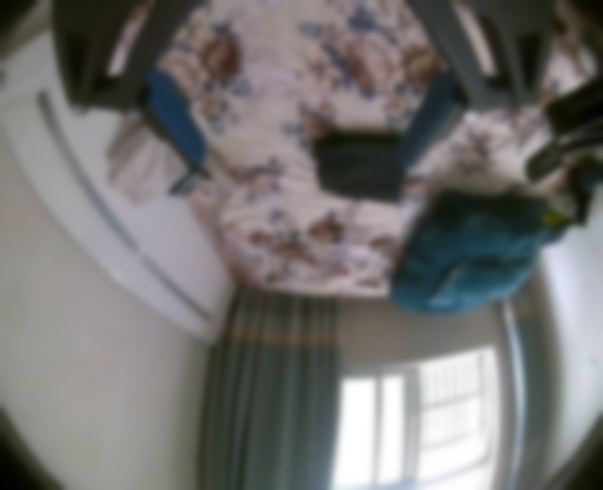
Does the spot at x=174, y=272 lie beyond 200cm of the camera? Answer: Nope.
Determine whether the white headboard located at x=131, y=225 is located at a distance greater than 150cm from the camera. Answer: Nope.
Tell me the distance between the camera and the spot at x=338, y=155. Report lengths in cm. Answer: 68.9cm.
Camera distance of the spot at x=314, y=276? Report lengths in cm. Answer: 126.7cm.
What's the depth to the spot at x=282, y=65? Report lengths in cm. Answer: 49.0cm.
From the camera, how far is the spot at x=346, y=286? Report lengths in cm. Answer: 133.1cm.
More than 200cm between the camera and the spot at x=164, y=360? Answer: Nope.
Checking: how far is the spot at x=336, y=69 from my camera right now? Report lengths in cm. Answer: 49.1cm.
